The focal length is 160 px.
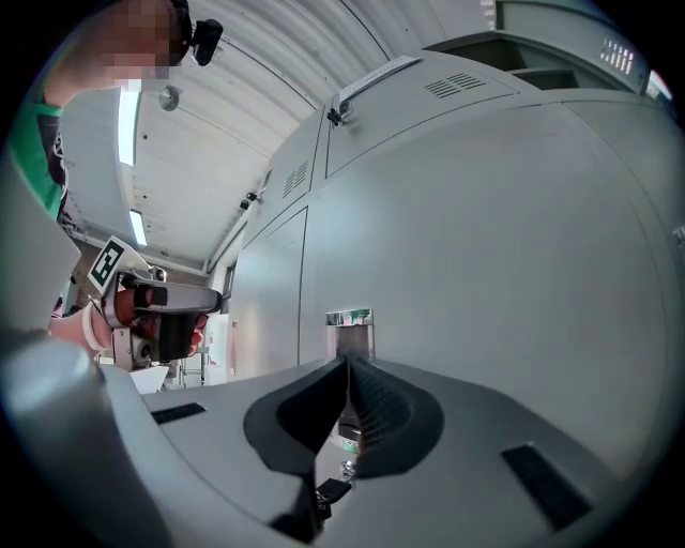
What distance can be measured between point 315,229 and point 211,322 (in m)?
1.694

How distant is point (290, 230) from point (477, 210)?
0.215 meters

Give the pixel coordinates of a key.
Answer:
(335,489)

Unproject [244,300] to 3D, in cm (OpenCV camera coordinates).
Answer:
(-19.0, 4.2, 27.4)

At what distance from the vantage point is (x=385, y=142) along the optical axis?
0.147 meters

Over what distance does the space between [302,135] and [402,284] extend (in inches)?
19.21

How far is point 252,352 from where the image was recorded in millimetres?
215

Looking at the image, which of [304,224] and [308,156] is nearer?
[304,224]

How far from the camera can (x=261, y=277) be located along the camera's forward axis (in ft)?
0.801

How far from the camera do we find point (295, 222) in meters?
0.216

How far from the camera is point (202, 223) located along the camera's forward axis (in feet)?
7.305

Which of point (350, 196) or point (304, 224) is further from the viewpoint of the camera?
point (304, 224)

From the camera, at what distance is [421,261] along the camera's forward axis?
0.100 meters

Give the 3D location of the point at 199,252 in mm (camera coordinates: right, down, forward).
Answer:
(-3518, -626, 3092)

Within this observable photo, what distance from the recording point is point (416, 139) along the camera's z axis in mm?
122

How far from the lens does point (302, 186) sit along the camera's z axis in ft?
0.779

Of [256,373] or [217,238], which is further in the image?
[217,238]

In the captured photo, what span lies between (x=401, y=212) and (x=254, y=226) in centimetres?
35.7
